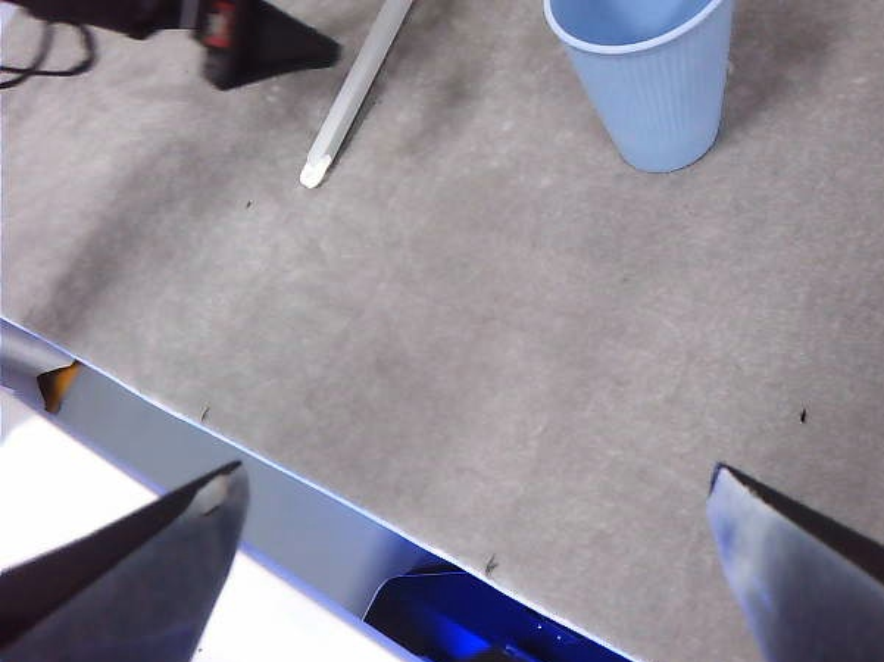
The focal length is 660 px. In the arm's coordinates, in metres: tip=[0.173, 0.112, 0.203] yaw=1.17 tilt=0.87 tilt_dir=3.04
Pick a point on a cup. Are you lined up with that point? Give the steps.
Cup: pixel (647, 83)
Going straight down, the gripper lands at: (621, 588)
Error right in the picture ≈ 0.041 m
Error up in the picture ≈ 0.200 m
Picture right, in the arm's axes = (cos(yaw), sin(yaw)) = (cos(1.17), sin(1.17)) = (0.390, 0.921)
Picture up, in the arm's axes = (-sin(yaw), cos(yaw)) = (-0.921, 0.390)
Move = error right × picture right + error up × picture up = 0.041 × (0.390, 0.921) + 0.200 × (-0.921, 0.390) = (-0.168, 0.116) m
New position = tip + move = (0.173, 0.112) + (-0.168, 0.116) = (0.005, 0.228) m
Length of the move = √((-0.168)² + 0.116²) = 0.204 m
Lined up (within 0.02 m)? 0.204 ≥ 0.02, so no
